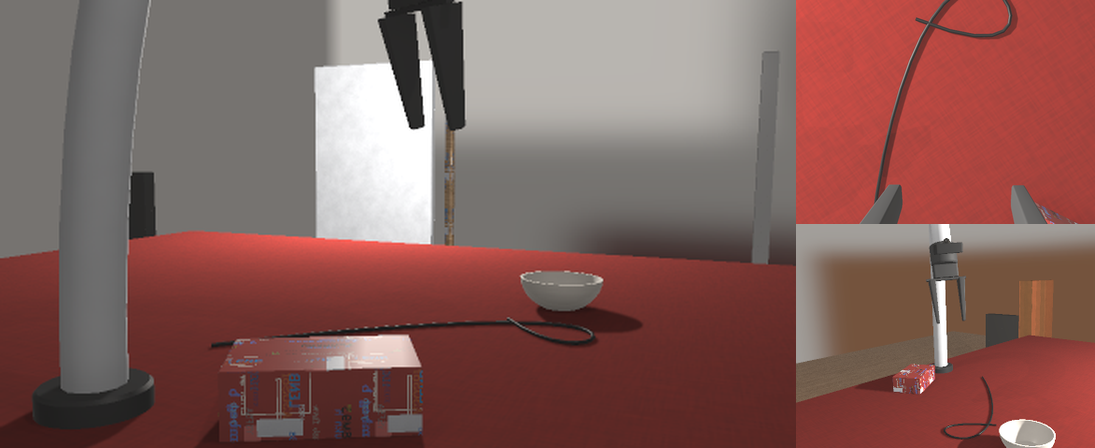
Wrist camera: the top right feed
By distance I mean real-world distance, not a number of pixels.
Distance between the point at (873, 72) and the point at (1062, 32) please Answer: approx. 25.4 centimetres
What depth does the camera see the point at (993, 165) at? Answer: approx. 40.0 centimetres
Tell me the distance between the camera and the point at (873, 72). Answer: approx. 41.1 centimetres
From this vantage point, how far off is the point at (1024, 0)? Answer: approx. 38.2 centimetres
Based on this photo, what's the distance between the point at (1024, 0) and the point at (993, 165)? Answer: approx. 22.1 centimetres
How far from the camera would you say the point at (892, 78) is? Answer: approx. 40.8 centimetres
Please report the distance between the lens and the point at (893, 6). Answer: approx. 40.2 centimetres
